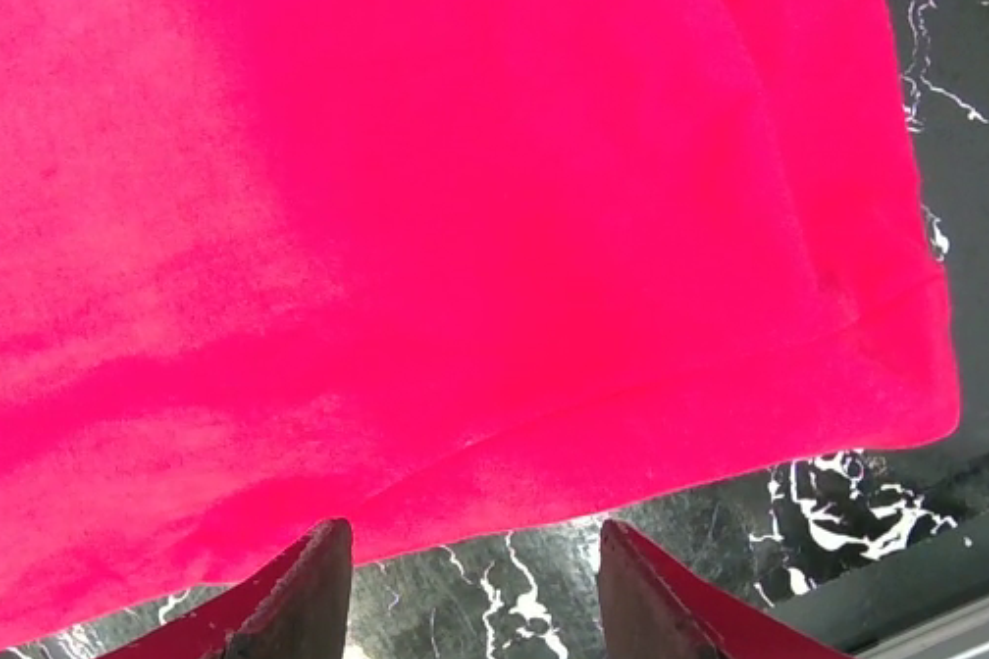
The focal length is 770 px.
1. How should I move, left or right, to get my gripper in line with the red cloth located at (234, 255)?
Left, that's it.
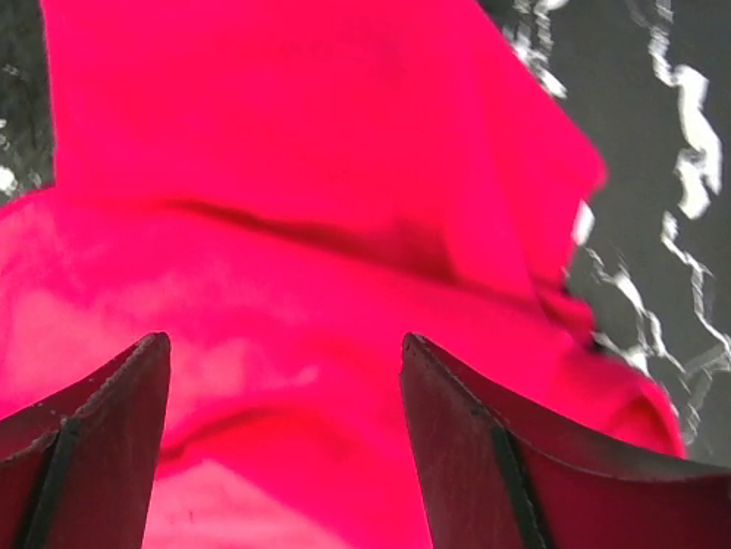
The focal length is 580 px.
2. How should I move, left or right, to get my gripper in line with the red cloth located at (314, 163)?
Right, that's it.
